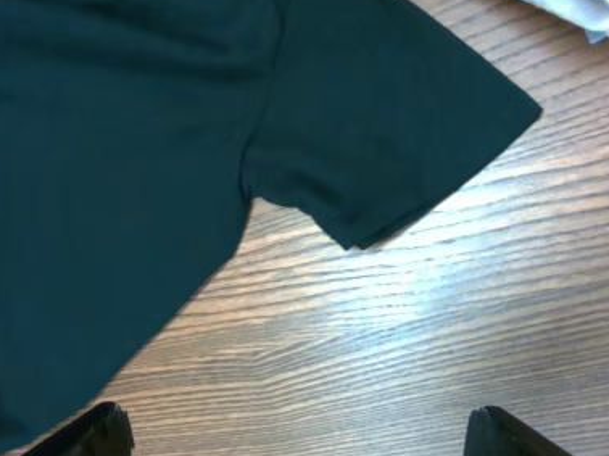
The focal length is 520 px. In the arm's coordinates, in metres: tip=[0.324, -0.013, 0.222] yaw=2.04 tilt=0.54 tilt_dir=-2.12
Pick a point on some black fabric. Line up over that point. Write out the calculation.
Black fabric: pixel (66, 113)
Where the gripper would land: (415, 309)
Error right in the picture ≈ -0.264 m
Error up in the picture ≈ 0.142 m
Picture right, in the arm's axes = (cos(yaw), sin(yaw)) = (cos(2.04), sin(2.04)) = (-0.452, 0.892)
Picture up, in the arm's axes = (-sin(yaw), cos(yaw)) = (-0.892, -0.452)
Move = error right × picture right + error up × picture up = -0.264 × (-0.452, 0.892) + 0.142 × (-0.892, -0.452) = (-0.007, -0.300) m
New position = tip + move = (0.324, -0.013) + (-0.007, -0.300) = (0.317, -0.313) m
Length of the move = √((-0.007)² + (-0.300)²) = 0.300 m
Lined up to begin with (within 0.02 m)? 0.300 ≥ 0.02, so no
